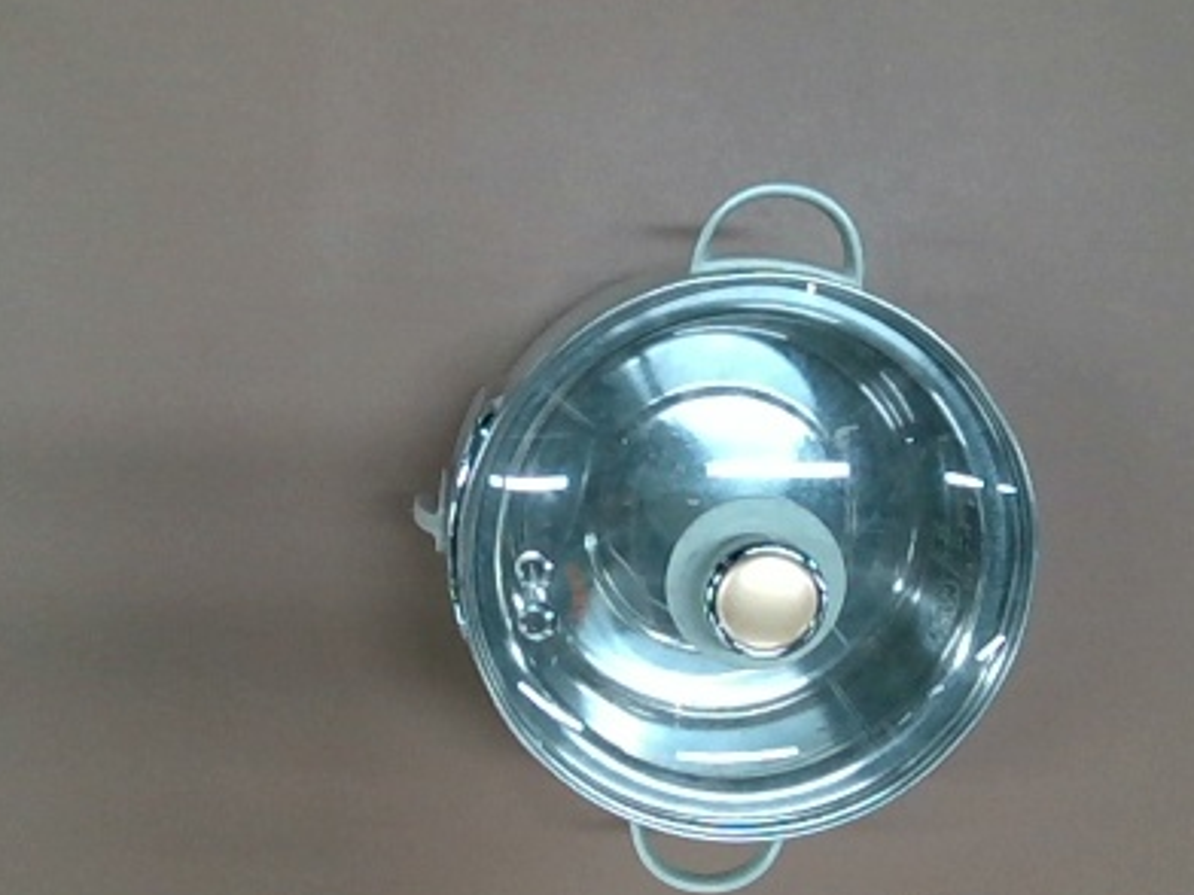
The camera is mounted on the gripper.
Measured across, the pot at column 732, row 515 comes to 239 millimeters.
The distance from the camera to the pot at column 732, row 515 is 455 millimeters.
